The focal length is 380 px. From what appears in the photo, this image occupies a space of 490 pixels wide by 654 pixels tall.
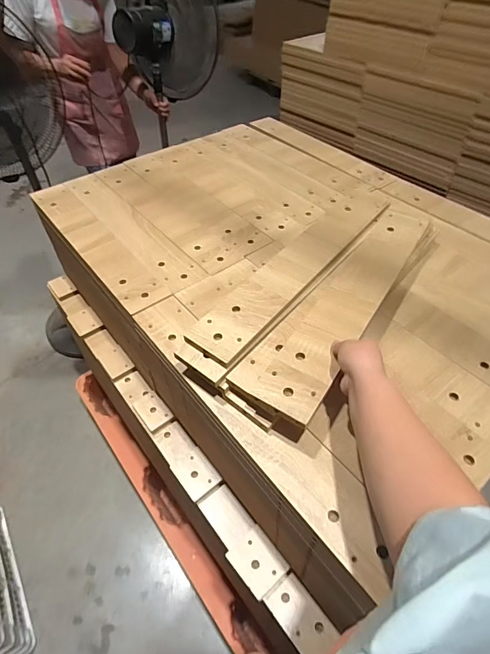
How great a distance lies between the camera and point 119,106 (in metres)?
1.847

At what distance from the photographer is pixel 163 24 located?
4.727ft

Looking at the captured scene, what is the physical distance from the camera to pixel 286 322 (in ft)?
2.090

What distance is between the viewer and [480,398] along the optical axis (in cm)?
59.3

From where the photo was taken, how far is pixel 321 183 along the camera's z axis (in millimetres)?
1017

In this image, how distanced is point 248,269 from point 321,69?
94.5 centimetres

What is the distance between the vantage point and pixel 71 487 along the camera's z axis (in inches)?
54.38

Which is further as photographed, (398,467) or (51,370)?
(51,370)

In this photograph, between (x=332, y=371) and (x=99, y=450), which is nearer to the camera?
(x=332, y=371)

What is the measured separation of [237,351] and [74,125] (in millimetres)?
1729

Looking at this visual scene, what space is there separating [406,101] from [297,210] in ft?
1.942

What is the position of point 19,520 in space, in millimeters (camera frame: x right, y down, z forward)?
(-768, 659, 1314)

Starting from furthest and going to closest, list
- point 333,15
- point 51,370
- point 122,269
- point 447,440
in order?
point 51,370, point 333,15, point 122,269, point 447,440

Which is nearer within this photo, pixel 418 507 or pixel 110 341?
pixel 418 507

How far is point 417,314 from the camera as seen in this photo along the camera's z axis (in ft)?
2.293

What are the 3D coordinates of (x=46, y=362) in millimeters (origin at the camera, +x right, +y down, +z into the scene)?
(-910, 165, 1767)

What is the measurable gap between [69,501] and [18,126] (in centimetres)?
125.2

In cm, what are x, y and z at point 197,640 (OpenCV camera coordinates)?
(-13.4, 88.4, 108.7)

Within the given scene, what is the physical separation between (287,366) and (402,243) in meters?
0.373

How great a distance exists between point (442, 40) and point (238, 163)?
61.3 centimetres

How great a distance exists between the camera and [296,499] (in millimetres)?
496

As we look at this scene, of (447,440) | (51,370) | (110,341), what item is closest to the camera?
(447,440)

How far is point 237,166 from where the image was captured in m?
1.093
